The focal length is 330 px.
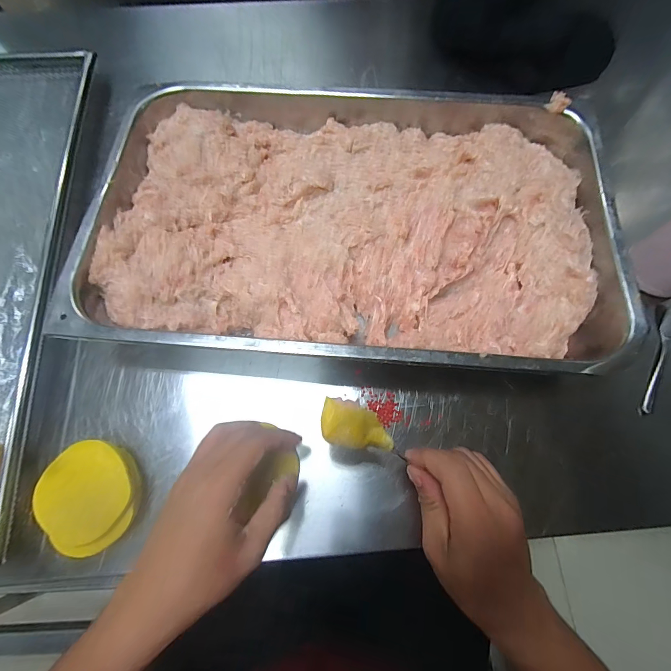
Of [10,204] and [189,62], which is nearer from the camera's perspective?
[10,204]

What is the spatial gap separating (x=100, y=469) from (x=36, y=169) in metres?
0.40

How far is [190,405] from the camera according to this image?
340mm

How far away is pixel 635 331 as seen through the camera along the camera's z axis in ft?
0.95

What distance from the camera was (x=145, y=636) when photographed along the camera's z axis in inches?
7.97

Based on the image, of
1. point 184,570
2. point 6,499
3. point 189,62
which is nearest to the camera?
point 184,570

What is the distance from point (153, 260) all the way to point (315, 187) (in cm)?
18.1

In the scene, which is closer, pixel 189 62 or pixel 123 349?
pixel 123 349

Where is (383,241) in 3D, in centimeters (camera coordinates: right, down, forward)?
(5.0, -9.9, 35.2)

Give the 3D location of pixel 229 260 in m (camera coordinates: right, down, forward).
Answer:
(-0.110, -0.078, 0.346)

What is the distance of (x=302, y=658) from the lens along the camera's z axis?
31.6cm

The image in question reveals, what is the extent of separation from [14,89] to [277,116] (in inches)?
14.70

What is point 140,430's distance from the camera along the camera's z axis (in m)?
0.33

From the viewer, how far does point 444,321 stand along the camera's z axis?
327 mm

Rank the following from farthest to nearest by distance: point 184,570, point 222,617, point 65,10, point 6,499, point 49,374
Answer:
point 65,10
point 222,617
point 49,374
point 6,499
point 184,570

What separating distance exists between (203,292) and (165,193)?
12.7 cm

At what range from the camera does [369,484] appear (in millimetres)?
332

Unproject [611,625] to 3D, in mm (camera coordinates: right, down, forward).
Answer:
(1267, 1331, 1532)

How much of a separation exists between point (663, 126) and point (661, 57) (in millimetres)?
230

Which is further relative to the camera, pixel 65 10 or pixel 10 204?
pixel 65 10

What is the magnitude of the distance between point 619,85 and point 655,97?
16.5cm

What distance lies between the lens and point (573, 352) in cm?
33.7

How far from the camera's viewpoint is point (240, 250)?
13.65 inches
